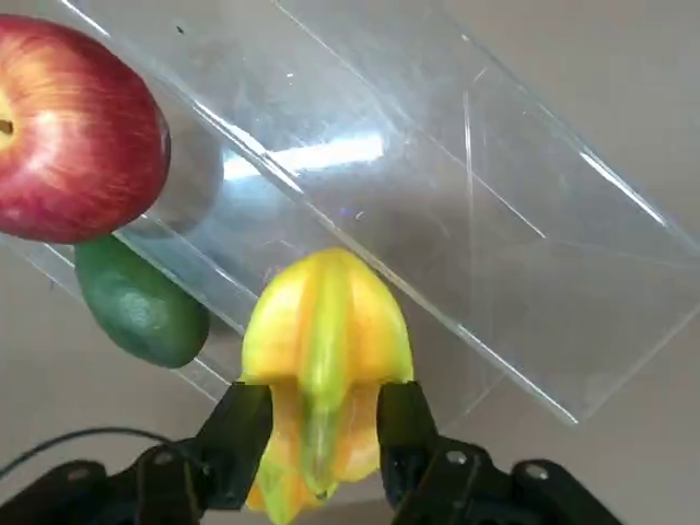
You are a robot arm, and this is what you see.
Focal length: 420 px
The breadth of the green avocado is about 4.6 centimeters.
Looking through the camera, the yellow star fruit is about 14.8 centimeters away.
The distance from the camera to the red apple comes out to 13.5 centimeters.
End to end, the green avocado spans about 8.6 centimeters.
The picture puts the green avocado at a depth of 22.5 centimeters.
